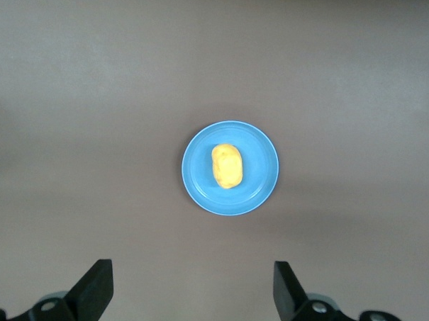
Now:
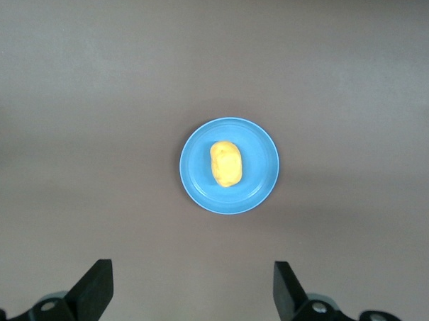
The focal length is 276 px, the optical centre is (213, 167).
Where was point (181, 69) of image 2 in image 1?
[184, 73]
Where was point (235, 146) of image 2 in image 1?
[236, 149]
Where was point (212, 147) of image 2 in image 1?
[213, 149]
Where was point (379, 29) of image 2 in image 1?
[375, 37]
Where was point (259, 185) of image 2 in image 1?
[259, 187]
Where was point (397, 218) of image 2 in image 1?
[394, 220]
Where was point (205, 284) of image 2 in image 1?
[206, 285]
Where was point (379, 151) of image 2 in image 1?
[376, 155]
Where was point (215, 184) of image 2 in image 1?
[216, 186]
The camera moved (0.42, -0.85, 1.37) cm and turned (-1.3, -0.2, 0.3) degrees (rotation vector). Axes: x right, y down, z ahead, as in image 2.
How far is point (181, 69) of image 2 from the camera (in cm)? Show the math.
Match in image 1: (184, 73)
Lens distortion: small
Without the rotation = (184, 73) rotated by (1.3, 0.2, -0.3) degrees = (184, 66)
Shift in x = 184 - 181 = 3 px, too small to triangulate
Depth ≈ 52.2 cm
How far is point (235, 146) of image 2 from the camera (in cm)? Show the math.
Match in image 1: (236, 149)
Lens distortion: small
Without the rotation = (236, 149) rotated by (1.3, 0.2, -0.3) degrees = (237, 143)
Shift in y = 143 - 146 = -3 px, too small to triangulate
Depth ≈ 54.0 cm
